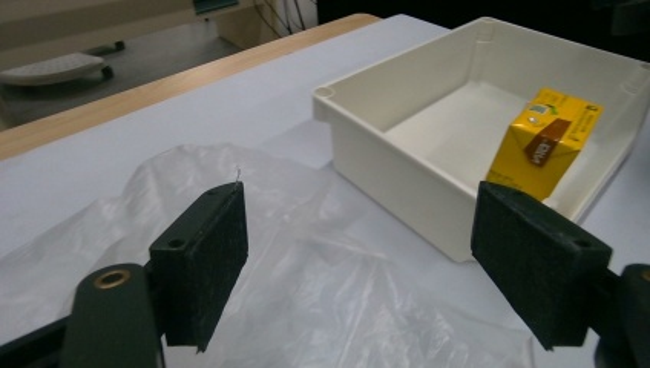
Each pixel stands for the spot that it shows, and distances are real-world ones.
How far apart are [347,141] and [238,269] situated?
19.6cm

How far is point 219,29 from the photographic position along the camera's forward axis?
1.922 meters

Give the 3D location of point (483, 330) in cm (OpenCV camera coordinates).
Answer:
(10.5, 9.7, 21.7)

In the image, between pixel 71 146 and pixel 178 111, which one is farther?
pixel 178 111

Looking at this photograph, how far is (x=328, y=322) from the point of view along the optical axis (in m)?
0.220

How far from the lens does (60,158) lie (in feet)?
1.095

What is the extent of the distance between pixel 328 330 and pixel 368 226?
0.093m

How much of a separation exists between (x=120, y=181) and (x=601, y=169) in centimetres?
44.9

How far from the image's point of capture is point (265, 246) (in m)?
0.263

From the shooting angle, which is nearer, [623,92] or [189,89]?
[623,92]

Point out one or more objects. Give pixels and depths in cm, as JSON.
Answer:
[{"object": "carton", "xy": [546, 144], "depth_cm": 19.5}]

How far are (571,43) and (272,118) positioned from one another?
13.38 inches

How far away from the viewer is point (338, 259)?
0.836ft

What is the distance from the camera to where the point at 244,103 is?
0.409 metres

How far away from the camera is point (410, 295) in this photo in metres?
0.235

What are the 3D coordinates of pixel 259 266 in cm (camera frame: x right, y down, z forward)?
(-4.8, 6.3, 25.1)

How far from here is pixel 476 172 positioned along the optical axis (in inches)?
12.77

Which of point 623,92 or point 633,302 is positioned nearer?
point 633,302
